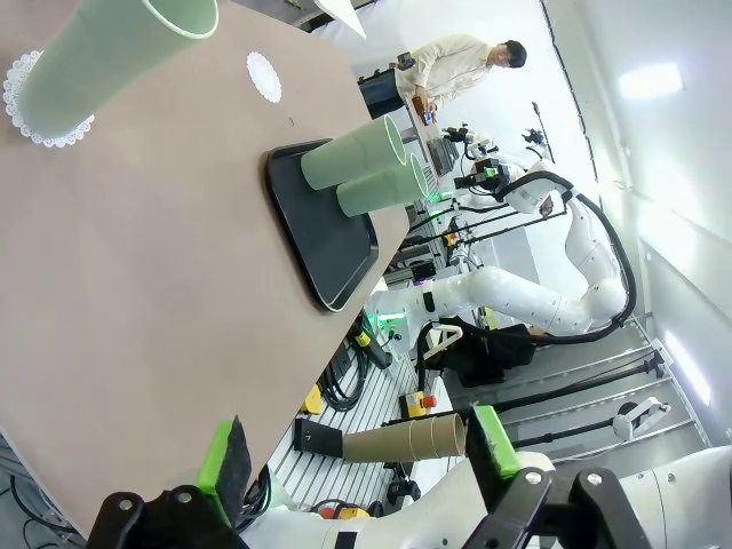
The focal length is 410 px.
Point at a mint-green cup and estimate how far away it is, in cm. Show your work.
Pixel: (372, 149)
Edge pixels: (345, 135), (359, 178)
Span in the image = √((359 - 345)² + (178 - 135)²) = 45 px
Actual span ≈ 7.1 cm
Depth = focal length · actual span / span in the image = 410 · 7.1 / 45 = 64.7 cm
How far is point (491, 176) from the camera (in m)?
1.028
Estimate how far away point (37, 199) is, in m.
0.235
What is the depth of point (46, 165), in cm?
24.5
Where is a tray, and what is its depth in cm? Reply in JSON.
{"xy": [334, 246], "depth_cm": 70.3}
